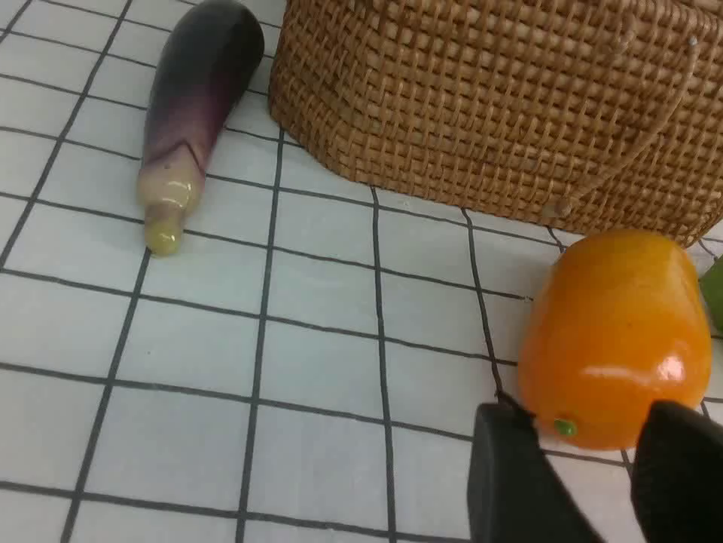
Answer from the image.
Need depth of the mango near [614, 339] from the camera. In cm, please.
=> ~22.9 centimetres
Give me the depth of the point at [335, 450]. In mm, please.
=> ~230 millimetres
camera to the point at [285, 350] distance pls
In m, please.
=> ~0.253 metres
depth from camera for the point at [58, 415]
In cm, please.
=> ~20.6 centimetres
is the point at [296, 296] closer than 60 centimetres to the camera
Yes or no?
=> yes
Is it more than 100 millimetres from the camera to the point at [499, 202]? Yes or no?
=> yes
